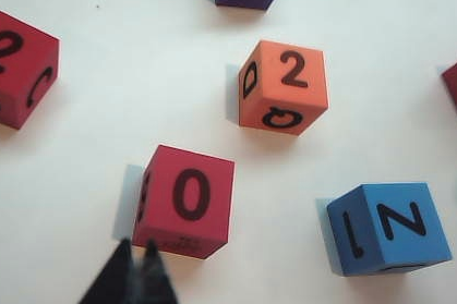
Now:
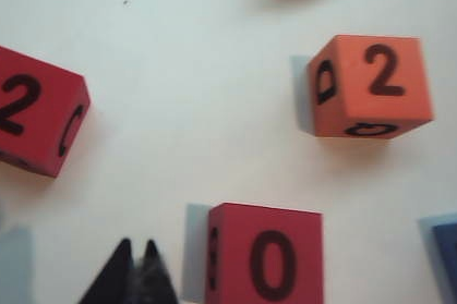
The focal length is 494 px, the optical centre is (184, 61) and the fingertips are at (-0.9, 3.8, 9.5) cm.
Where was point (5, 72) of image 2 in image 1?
out of view
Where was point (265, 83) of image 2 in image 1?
[203, 81]
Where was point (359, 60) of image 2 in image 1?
[276, 59]
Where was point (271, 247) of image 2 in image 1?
[191, 180]
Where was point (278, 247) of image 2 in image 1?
[197, 181]
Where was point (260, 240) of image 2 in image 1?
[183, 175]
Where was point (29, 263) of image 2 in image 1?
out of view
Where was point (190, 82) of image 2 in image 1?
[142, 72]
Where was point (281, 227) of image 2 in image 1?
[201, 167]
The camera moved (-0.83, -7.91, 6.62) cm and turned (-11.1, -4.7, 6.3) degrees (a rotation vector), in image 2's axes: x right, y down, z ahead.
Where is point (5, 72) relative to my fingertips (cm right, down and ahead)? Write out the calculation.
Same point in image 1: out of view, so can't triangulate
Estimated depth ≈ 26.0 cm
Right of the camera = (x - centre x) × depth / focal length = (5 - 184) × 26.0 / 494 = -9.4 cm
Down from the camera = (y - centre y) × depth / focal length = (72 - 61) × 26.0 / 494 = 0.6 cm
From the fingertips = (right, down, depth) - fingertips = (-9.4, 0.6, 26.0) - (-0.9, 3.8, 9.5) = (-8.5, -3.2, 16.5) cm
Between the fingers? no
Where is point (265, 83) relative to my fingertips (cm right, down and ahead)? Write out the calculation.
Same point in image 1: (203, 81)
Lens distortion: small
Without the rotation = (203, 81) rotated by (11.1, 4.7, -6.3) degrees = (241, -20)
Shift in y = -20 - 83 = -103 px
Pixels from centre = -20 - 61 = -81 px
Depth = (focal length × move down - pixels from centre × move ahead) / shift = (494 × (-7.91) - (-81) × 6.62) / (-103) = (-3907.54 - (-536.22)) / (-103) = -3371.32 / (-103) = 32.7 cm
Right of the camera = (x - centre x) × depth / focal length = (265 - 184) × 32.7 / 494 = 5.4 cm
Down from the camera = (y - centre y) × depth / focal length = (83 - 61) × 32.7 / 494 = 1.5 cm
From the fingertips = (right, down, depth) - fingertips = (5.4, 1.5, 32.7) - (-0.9, 3.8, 9.5) = (6.3, -2.3, 23.2) cm
Between the fingers? no
